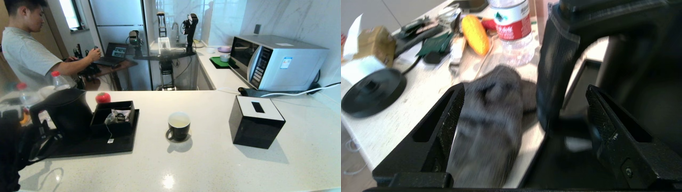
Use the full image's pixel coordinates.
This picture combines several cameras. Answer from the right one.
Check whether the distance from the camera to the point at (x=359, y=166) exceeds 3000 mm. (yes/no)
no
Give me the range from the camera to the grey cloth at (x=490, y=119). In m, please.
0.243 m
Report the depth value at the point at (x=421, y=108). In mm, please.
329 mm
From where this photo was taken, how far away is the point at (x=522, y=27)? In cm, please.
28.8 cm
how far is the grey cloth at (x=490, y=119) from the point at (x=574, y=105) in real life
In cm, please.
12.9 cm
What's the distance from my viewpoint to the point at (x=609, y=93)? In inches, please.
4.9 in
